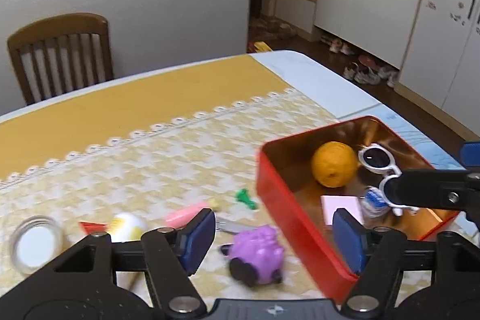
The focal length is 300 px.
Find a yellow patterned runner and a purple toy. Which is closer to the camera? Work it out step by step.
Yellow patterned runner: pixel (136, 164), depth ≈ 37.5 cm
Purple toy: pixel (256, 253), depth ≈ 25.2 cm
Comparison: 25.2 < 37.5
Closer to the camera: purple toy
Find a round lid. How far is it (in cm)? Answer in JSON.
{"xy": [36, 243], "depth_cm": 23.8}
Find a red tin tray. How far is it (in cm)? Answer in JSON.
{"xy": [298, 229], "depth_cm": 27.7}
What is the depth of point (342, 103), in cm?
54.5
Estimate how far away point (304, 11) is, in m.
2.733
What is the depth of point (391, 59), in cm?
212.1
